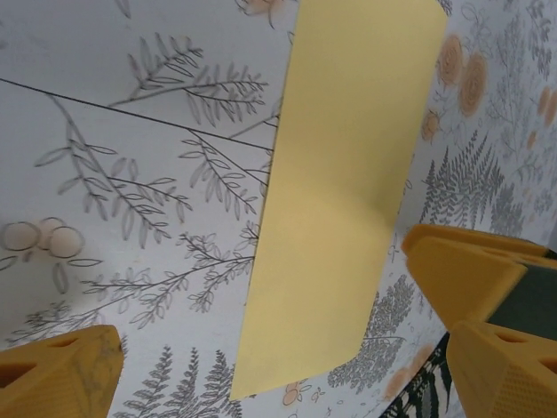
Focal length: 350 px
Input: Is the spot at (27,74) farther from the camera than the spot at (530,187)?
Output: no
